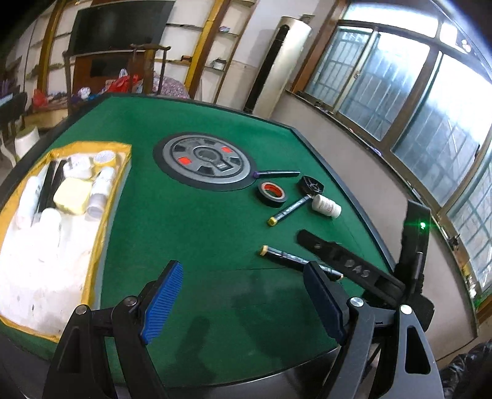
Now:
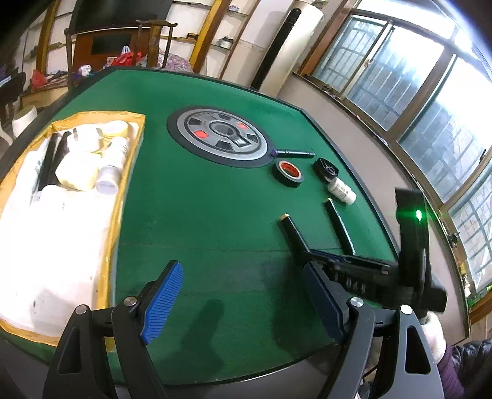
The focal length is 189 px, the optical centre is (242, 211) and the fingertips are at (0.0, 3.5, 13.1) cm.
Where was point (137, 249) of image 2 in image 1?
[121, 270]
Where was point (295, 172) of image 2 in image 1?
[278, 191]
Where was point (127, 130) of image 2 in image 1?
[115, 159]
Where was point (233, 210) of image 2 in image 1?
[212, 232]
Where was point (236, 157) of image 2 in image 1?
[217, 181]
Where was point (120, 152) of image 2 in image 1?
[107, 180]
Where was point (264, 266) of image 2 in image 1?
[248, 284]
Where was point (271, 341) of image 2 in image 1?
[259, 352]
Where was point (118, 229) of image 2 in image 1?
[102, 249]
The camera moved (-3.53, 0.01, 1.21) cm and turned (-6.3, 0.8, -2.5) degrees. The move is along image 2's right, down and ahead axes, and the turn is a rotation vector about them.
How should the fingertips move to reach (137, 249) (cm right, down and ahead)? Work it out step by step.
Same point in image 1: (121, 270)
Lens distortion: too large to triangulate
Depth ≈ 16.3 cm
Right of the camera ≈ -10.3 cm
Down from the camera ≈ 3.7 cm
From the fingertips = (right, down, depth) - fingertips = (-10.3, 3.7, 16.3) - (0.0, 3.5, 13.1) = (-10.3, 0.2, 3.2) cm
Between the fingers? no
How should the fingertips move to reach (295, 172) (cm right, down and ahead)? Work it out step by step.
Same point in image 1: (278, 191)
Lens distortion: too large to triangulate
Depth ≈ 34.2 cm
Right of the camera ≈ 10.1 cm
Down from the camera ≈ -7.5 cm
From the fingertips = (right, down, depth) - fingertips = (10.1, -7.5, 34.2) - (0.0, 3.5, 13.1) = (10.1, -11.0, 21.1) cm
Between the fingers? no
